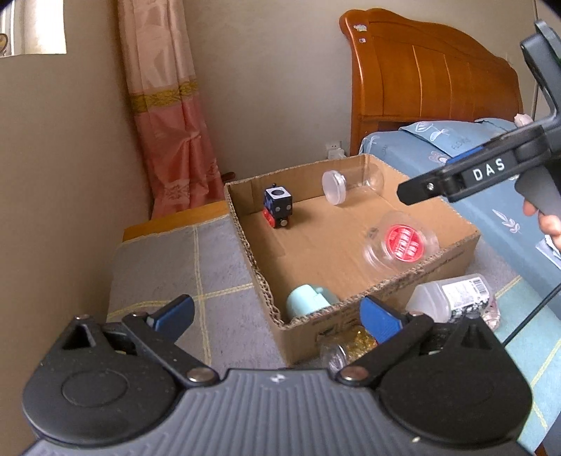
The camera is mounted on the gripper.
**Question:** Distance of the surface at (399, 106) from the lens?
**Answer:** about 1024 millimeters

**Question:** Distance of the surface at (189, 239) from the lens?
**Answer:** about 379 millimeters

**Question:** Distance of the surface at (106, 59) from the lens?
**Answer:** about 465 millimeters

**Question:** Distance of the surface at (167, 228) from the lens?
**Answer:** about 406 millimeters

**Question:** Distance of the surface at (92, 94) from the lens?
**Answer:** about 403 millimeters

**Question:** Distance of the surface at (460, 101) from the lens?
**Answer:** about 1081 millimeters

